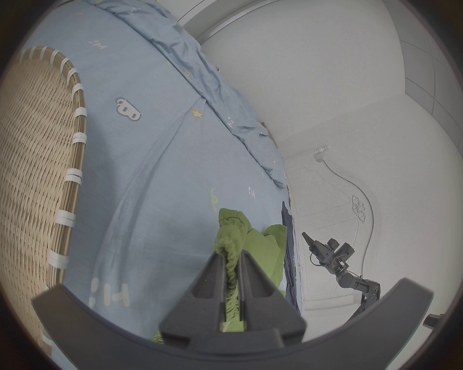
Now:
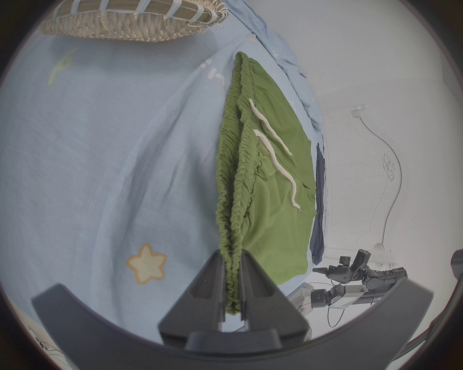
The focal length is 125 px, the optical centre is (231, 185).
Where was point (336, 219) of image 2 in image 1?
[310, 272]
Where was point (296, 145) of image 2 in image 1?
hidden
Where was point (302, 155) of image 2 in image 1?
hidden
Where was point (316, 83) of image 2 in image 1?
[278, 129]
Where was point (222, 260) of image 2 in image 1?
on the gripper
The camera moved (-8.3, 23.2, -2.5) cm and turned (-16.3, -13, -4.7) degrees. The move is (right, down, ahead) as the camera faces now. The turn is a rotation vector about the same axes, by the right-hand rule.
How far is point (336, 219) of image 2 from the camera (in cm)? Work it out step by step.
Match in image 1: (310, 272)
Lens distortion: too large to triangulate
Depth by eye ≈ 74.2 cm
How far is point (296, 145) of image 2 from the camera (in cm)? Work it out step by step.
Match in image 1: hidden, so can't triangulate
Depth by eye ≈ 29.9 cm
